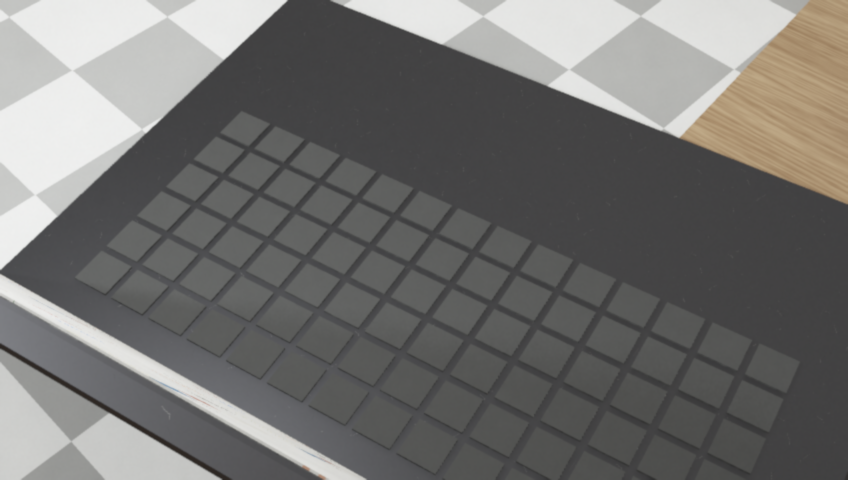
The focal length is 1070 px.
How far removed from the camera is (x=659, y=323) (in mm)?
416

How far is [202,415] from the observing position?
18.3cm

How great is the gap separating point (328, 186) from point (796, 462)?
8.56 inches

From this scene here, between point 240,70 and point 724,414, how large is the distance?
271 mm

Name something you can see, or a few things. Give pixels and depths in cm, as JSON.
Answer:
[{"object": "laptop", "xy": [438, 280], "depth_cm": 43.0}]

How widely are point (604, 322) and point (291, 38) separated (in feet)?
0.709

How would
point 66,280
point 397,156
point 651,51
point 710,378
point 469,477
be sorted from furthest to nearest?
point 651,51 > point 397,156 > point 66,280 > point 710,378 > point 469,477

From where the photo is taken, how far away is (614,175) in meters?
0.466

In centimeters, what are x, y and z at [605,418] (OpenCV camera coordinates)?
(6.6, 6.5, 38.9)

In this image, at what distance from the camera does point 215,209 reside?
17.79 inches

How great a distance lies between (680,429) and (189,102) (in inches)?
10.38

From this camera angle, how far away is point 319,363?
405 mm

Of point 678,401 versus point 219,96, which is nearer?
point 678,401

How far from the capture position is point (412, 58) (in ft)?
1.684

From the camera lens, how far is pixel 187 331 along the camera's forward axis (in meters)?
0.414

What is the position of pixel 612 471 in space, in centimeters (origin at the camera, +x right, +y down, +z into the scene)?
(6.6, 8.1, 37.6)

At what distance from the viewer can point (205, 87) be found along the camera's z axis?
500 mm

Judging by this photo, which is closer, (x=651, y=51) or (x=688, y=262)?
(x=688, y=262)
